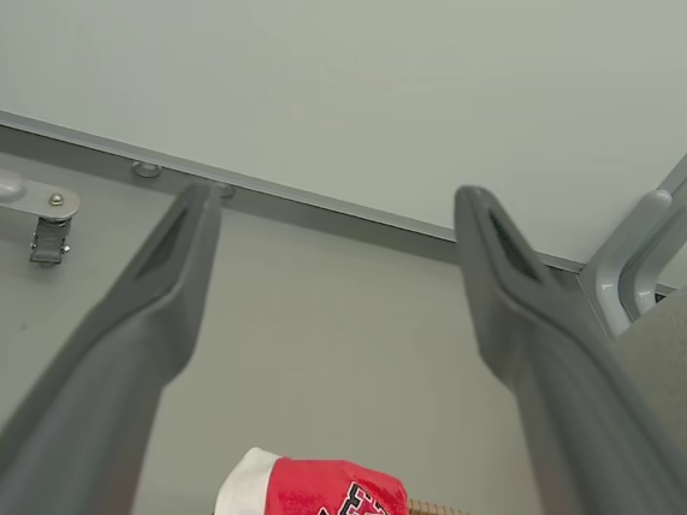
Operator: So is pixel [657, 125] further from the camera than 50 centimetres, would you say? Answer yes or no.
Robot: Yes.
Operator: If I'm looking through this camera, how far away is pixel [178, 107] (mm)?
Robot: 718
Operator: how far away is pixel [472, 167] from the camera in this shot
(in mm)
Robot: 799
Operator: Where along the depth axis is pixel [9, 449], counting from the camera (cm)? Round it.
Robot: 7
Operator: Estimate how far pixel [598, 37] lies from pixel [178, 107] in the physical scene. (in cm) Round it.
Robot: 52
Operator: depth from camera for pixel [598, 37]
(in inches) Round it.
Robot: 27
